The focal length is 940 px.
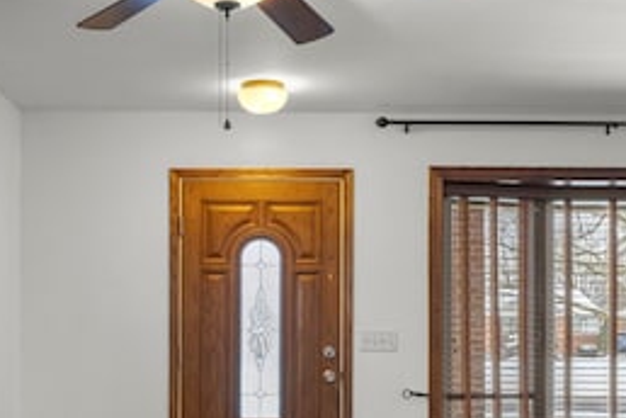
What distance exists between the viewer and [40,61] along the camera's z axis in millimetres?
4332

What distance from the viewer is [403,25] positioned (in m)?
3.87

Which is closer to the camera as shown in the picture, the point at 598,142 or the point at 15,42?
the point at 15,42

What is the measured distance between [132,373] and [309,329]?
1028 mm

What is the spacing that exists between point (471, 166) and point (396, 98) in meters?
0.65

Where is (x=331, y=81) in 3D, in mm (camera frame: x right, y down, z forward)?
(81, -609, 4721)

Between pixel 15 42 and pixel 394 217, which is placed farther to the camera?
pixel 394 217

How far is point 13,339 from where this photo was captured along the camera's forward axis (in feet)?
16.4

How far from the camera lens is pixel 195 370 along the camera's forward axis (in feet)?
17.1

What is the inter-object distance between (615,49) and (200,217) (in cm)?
232

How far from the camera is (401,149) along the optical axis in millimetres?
5403

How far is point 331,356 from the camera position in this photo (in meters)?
5.27

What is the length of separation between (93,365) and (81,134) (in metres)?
1.30

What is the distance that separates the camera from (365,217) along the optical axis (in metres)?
5.33

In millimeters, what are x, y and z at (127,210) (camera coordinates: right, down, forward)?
(-1046, 12, 5268)

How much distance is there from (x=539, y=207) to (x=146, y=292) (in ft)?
7.47

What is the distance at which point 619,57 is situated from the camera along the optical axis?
4.37 metres

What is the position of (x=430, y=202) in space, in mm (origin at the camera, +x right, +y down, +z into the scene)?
(652, -22, 5363)

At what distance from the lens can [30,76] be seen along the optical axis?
4.58 meters

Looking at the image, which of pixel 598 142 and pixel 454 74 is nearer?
pixel 454 74

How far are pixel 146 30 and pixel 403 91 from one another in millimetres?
1536
